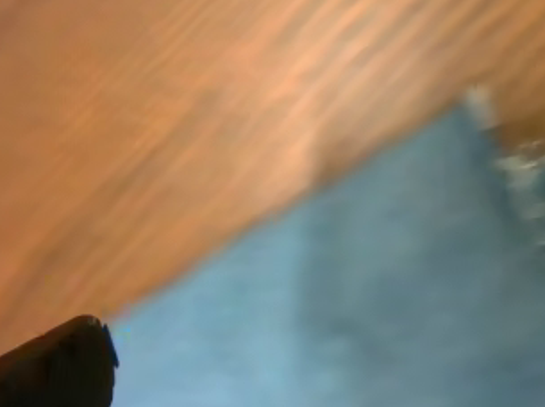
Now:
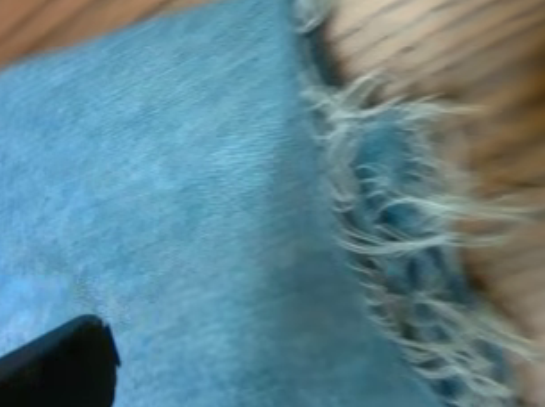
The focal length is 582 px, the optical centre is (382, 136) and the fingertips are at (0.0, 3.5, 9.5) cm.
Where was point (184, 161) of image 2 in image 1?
[424, 228]
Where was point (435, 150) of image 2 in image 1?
out of view
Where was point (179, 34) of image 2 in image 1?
[403, 153]
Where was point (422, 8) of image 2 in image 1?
[543, 96]
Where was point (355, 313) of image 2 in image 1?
out of view
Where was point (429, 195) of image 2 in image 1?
out of view
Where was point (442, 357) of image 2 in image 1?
out of view
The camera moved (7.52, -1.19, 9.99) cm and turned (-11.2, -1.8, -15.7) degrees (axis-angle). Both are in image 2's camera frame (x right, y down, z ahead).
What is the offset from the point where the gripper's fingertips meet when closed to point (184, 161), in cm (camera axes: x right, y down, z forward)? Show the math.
In image 1: (424, 228)
Lens distortion: small
Without the rotation = (424, 228) rotated by (11.2, 1.8, 15.7) degrees = (431, 125)
Shift in x = 431 - 184 = 247 px
Pixels from centre = 431 - 382 = 49 px
Depth = (focal length · move right - pixels from centre · move ahead) / shift = (582 · 7.52 - 49 · 9.99) / 247 = (4376.64 - 489.51) / 247 = 3887.13 / 247 = 15.7 cm
Right of the camera = (x - centre x) · depth / focal length = (184 - 382) · 15.7 / 582 = -5.3 cm
Down from the camera = (y - centre y) · depth / focal length = (161 - 136) · 15.7 / 582 = 0.7 cm
From the fingertips = (right, down, depth) - fingertips = (-5.3, 0.7, 15.7) - (0.0, 3.5, 9.5) = (-5.3, -2.8, 6.2) cm
Would closing now pinch that exact spot? no
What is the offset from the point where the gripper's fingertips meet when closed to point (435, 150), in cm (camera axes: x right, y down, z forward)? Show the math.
In image 1: out of view, so can't triangulate
Depth ≈ 14.7 cm
Right of the camera = (x - centre x) · depth / focal length = (435 - 382) · 14.7 / 582 = 1.3 cm
Down from the camera = (y - centre y) · depth / focal length = (150 - 136) · 14.7 / 582 = 0.4 cm
From the fingertips = (right, down, depth) - fingertips = (1.3, 0.4, 14.7) - (0.0, 3.5, 9.5) = (1.3, -3.1, 5.2) cm
Would closing now pinch that exact spot? no
